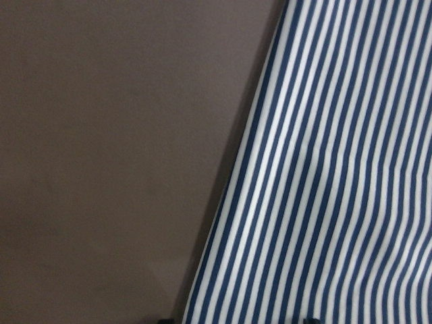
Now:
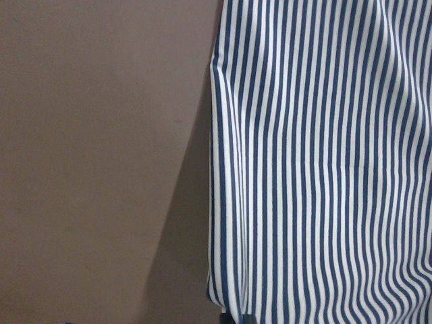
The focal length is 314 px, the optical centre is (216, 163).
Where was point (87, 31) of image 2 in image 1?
out of view
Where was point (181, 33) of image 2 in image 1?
out of view
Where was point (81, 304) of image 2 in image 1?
out of view
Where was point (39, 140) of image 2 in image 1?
out of view
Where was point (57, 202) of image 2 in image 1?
out of view
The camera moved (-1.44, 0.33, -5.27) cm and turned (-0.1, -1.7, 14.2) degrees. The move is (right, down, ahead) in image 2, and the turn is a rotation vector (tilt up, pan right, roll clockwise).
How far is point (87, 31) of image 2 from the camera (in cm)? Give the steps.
Same point in image 1: out of view, so can't triangulate
Estimated depth ~ 18.4 cm
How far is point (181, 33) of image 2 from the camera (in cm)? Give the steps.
Same point in image 1: out of view, so can't triangulate
Estimated depth ~ 19.1 cm
